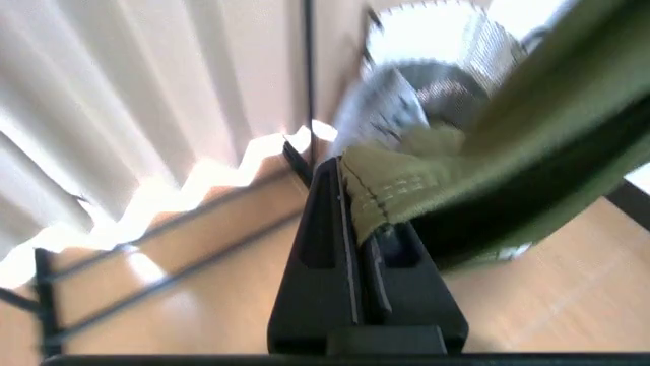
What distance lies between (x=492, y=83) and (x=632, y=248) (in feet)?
2.126

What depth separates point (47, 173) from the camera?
2.497 feet

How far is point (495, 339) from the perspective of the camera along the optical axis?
2.576ft

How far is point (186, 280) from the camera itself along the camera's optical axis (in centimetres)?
86.7

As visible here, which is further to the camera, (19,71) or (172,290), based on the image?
(172,290)

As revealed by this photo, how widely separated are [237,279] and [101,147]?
0.474 m

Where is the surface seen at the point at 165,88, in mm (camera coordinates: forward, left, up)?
(780, 375, 227)

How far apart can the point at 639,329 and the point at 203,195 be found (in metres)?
1.212

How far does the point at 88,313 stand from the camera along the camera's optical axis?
0.809 meters

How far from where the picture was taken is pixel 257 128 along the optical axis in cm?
102.8

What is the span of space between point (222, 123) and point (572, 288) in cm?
104.2

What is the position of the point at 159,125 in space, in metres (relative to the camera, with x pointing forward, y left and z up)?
(0.832, 0.413, 0.149)

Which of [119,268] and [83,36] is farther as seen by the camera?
[119,268]

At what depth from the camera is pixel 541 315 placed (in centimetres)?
81.5

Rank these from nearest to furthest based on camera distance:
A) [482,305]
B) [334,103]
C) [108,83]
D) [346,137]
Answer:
[346,137], [108,83], [482,305], [334,103]

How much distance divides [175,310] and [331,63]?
789 mm

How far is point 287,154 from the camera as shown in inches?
43.30

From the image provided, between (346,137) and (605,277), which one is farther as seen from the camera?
(605,277)

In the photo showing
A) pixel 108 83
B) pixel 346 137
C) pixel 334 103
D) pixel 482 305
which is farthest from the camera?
pixel 334 103

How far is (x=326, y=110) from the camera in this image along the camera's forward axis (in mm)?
1076

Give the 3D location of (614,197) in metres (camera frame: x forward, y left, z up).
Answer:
(0.983, -0.893, -0.042)

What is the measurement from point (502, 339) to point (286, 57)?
0.899 metres

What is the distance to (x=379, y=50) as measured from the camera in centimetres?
81.5
